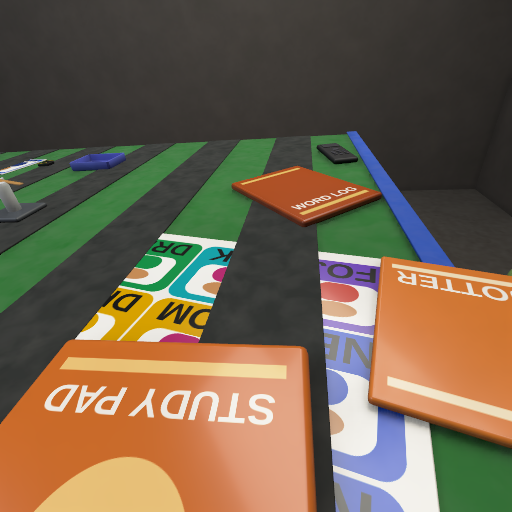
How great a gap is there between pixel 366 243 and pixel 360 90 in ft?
7.191

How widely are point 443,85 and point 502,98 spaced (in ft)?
1.390

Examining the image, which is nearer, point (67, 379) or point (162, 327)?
point (67, 379)

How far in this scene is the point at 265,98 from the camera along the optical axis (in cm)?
230.5

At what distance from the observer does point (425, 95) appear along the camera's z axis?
2.152 metres

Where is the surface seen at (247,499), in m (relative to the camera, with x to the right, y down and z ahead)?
(-0.005, 0.143, 0.175)

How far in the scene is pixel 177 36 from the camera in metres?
2.165

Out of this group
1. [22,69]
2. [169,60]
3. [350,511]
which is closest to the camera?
[350,511]

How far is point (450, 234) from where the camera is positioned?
1884 mm

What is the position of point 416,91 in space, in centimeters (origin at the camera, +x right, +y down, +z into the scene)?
(115.9, -118.8, 214.6)

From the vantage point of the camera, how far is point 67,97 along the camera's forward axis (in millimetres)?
2507

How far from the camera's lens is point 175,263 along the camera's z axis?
1.464 feet

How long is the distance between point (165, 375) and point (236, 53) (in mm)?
2489

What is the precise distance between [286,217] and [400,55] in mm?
2206

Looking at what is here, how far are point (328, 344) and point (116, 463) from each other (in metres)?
0.199

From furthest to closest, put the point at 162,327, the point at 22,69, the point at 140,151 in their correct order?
1. the point at 22,69
2. the point at 140,151
3. the point at 162,327

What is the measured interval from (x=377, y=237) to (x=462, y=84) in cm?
236.2

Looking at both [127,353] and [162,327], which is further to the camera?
[162,327]

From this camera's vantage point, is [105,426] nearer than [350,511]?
No

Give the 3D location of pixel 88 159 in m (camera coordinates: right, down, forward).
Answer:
(-0.585, -0.337, 1.038)

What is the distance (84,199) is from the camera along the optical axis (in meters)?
0.718

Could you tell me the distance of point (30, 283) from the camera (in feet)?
1.433

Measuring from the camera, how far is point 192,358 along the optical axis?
26.4cm
